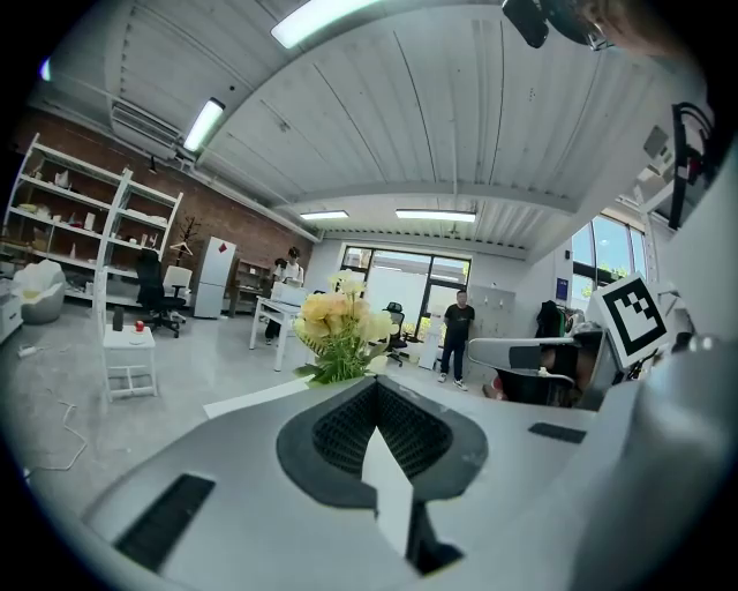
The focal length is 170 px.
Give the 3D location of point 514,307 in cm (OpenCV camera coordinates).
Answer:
(292.1, 30.7, 296.5)

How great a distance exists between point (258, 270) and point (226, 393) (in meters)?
3.221

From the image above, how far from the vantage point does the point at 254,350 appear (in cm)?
208.0

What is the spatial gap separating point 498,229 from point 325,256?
4.236 meters

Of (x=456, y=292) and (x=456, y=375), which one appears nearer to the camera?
(x=456, y=375)

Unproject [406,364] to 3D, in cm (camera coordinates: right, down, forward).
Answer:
(65.9, 136.1, 313.3)

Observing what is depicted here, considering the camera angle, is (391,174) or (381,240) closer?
(391,174)

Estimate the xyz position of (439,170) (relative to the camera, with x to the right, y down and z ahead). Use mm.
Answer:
(846, -1522, 1821)

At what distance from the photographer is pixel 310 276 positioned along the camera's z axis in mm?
4919

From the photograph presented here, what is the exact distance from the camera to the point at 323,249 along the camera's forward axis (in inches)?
192.89

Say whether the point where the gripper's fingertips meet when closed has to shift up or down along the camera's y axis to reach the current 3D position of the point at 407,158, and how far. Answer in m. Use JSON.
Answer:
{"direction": "up", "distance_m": 1.676}

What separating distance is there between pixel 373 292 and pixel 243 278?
311.7 cm

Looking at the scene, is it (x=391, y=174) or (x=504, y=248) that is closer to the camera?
(x=391, y=174)

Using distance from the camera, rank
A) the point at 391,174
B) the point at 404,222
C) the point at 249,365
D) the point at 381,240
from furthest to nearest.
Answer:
1. the point at 381,240
2. the point at 404,222
3. the point at 391,174
4. the point at 249,365

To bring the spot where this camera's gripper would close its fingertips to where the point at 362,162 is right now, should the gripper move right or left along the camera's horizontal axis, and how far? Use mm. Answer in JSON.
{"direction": "left", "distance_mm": 130}

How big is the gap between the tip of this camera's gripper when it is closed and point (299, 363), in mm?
2466

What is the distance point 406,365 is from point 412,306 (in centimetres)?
143.3

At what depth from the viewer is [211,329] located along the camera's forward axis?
2.159 meters

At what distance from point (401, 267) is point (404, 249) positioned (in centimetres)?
43.5

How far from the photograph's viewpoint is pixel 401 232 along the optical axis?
4.017m

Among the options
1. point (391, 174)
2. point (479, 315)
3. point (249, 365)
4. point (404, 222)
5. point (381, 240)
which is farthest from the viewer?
point (381, 240)

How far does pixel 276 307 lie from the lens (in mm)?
1868

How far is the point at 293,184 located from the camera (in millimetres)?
2754

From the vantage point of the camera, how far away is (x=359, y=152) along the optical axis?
1.840 m

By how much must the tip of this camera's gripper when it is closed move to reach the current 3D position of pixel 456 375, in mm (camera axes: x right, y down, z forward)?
(1372, 1310, 2422)

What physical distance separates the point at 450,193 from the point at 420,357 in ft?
9.178

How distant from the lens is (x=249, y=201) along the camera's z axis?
2.706 meters
